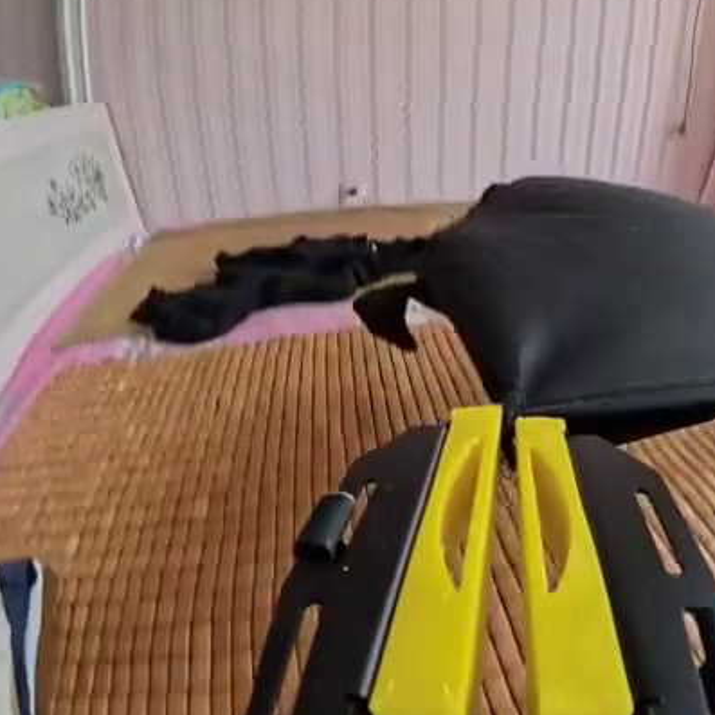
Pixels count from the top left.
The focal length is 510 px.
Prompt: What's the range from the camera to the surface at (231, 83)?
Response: About 6.2 ft

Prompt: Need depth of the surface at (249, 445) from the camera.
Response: About 2.7 ft

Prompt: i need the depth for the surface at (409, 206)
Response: About 6.7 ft

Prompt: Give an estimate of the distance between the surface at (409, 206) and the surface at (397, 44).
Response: About 2.2 ft

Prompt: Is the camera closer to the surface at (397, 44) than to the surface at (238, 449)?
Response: No

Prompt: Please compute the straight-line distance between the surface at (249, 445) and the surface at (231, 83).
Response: About 5.4 ft

